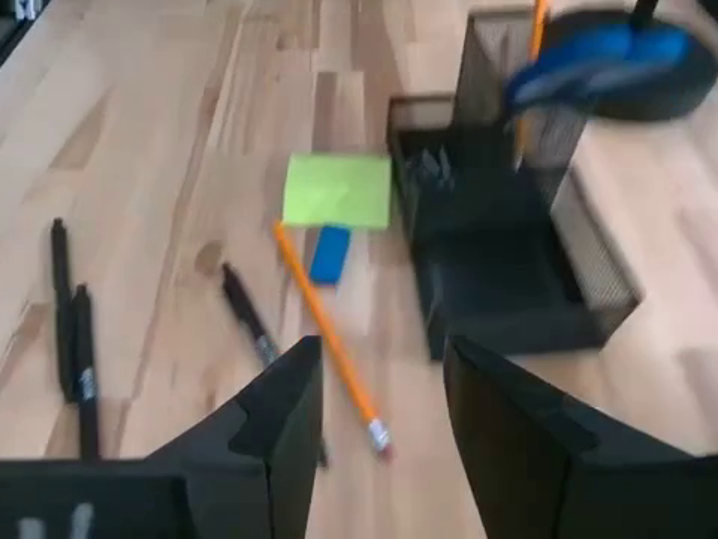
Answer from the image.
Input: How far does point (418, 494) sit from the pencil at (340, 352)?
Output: 8.6cm
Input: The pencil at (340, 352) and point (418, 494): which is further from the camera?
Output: The pencil at (340, 352)
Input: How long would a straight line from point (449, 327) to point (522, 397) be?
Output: 17.5cm
